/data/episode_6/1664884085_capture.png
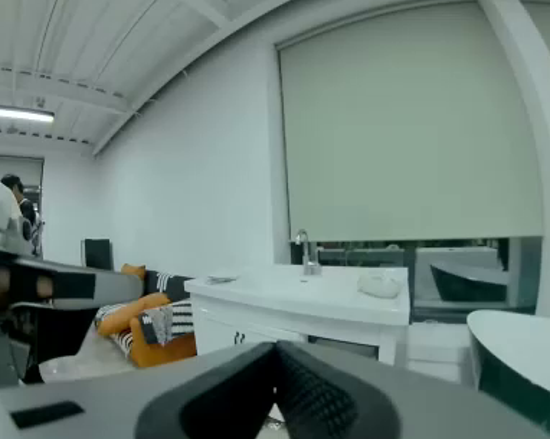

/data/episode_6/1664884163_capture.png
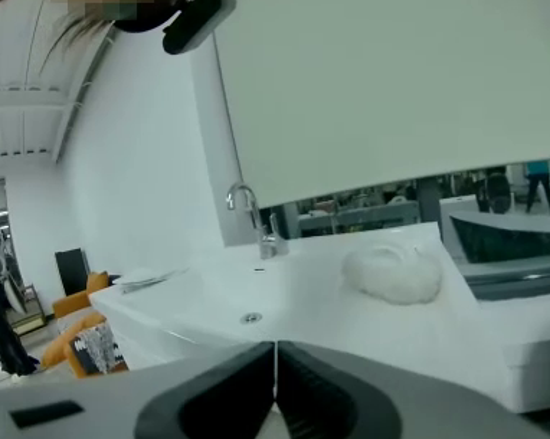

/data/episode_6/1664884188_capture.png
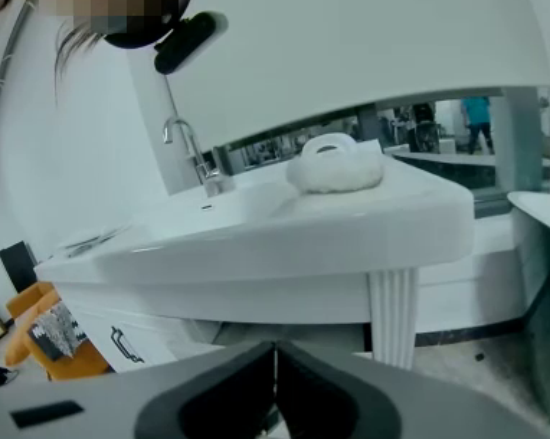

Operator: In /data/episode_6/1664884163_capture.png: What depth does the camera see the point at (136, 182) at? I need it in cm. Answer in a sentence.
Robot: The point at (136, 182) sits about 125 cm away.
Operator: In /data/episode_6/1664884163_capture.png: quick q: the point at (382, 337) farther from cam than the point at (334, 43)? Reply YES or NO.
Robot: NO
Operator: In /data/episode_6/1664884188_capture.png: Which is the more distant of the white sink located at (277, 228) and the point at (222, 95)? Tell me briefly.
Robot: the point at (222, 95)
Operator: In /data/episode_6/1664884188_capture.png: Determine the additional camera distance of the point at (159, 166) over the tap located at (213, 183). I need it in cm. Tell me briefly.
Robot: 13 cm more distance.
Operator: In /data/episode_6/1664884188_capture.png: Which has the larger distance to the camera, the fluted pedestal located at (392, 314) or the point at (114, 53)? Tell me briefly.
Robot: The point at (114, 53), I'd say.
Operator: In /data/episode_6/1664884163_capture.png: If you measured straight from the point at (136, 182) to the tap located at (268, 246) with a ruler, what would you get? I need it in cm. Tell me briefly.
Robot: About 107 cm apart.
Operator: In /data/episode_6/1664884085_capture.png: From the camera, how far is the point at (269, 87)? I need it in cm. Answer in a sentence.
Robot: The depth is 143 cm.
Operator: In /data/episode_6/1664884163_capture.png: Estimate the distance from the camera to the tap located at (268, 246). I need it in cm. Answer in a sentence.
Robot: I'd say 70 cm.
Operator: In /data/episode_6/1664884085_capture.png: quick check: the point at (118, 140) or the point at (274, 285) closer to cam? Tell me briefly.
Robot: Should be the point at (274, 285).
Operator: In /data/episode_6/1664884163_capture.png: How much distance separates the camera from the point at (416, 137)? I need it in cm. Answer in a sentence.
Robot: The point at (416, 137) sits about 62 cm away.
